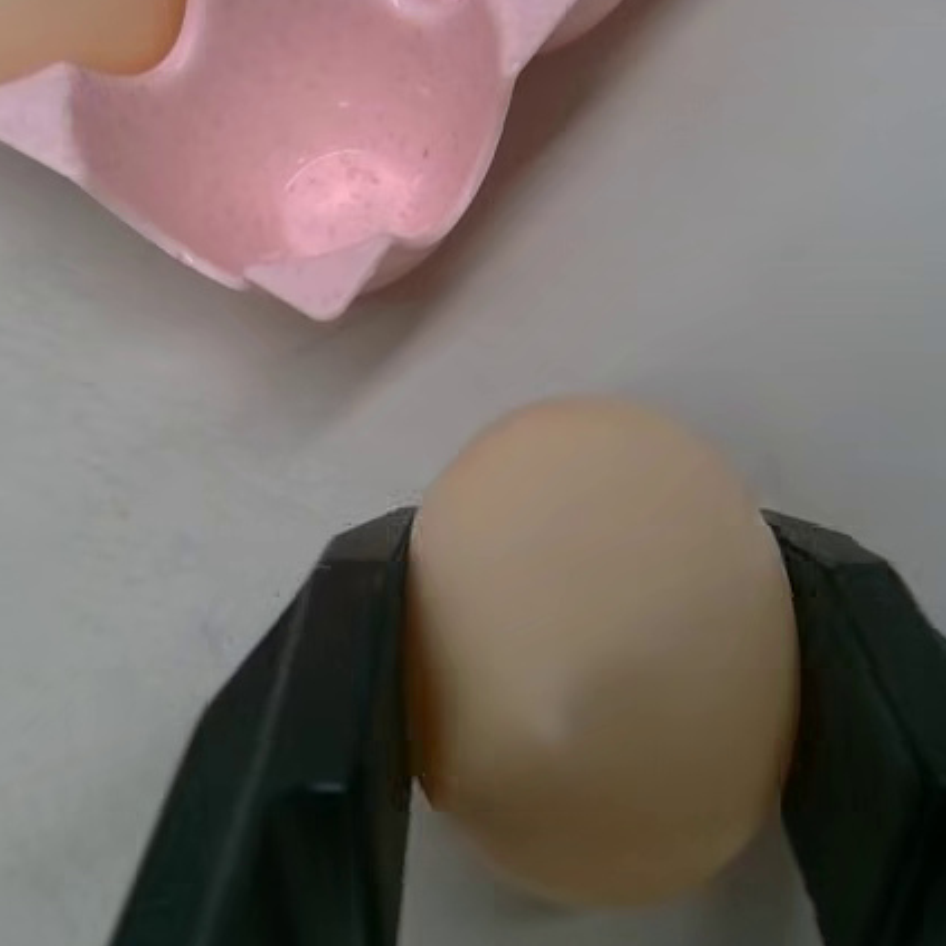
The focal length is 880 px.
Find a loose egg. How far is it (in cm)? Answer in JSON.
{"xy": [593, 649], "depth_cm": 7.2}
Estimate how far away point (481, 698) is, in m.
0.075
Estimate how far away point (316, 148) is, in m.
0.115
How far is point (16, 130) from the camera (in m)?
0.096
